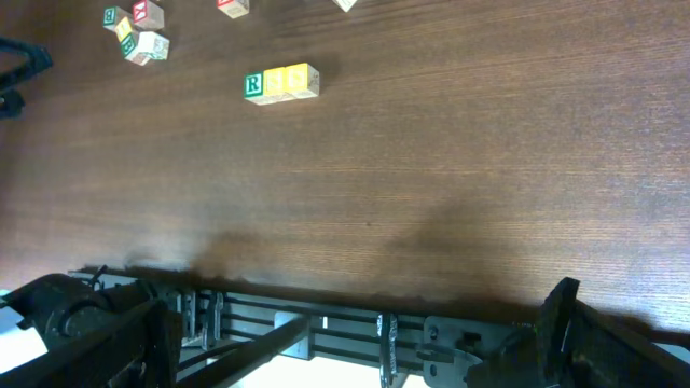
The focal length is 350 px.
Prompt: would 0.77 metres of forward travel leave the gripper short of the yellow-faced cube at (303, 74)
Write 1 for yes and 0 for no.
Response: 0

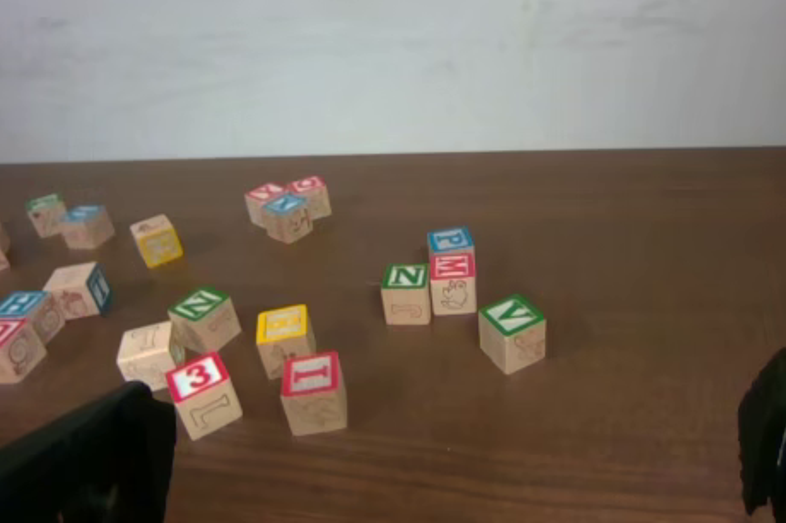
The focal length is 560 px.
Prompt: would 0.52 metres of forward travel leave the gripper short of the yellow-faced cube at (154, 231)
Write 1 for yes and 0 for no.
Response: 0

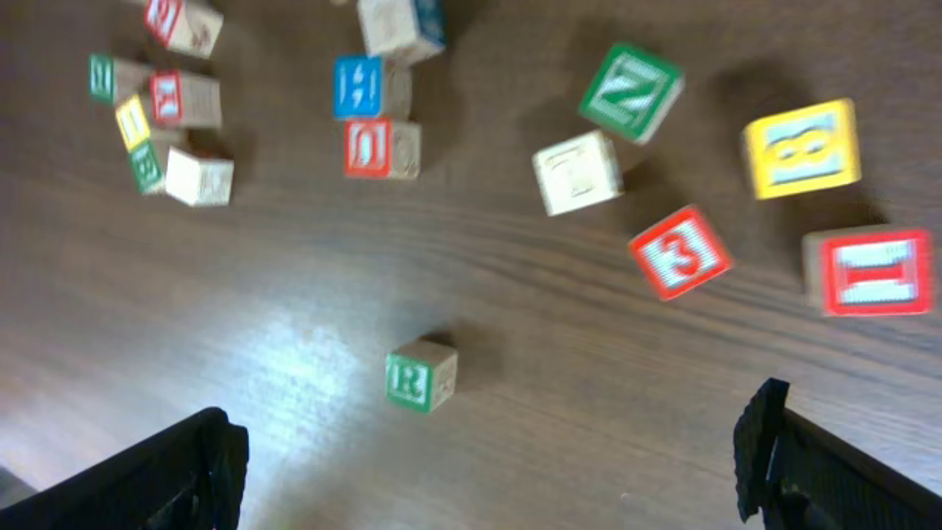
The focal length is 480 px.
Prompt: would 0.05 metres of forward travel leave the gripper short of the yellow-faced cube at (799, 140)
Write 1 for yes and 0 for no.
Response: 1

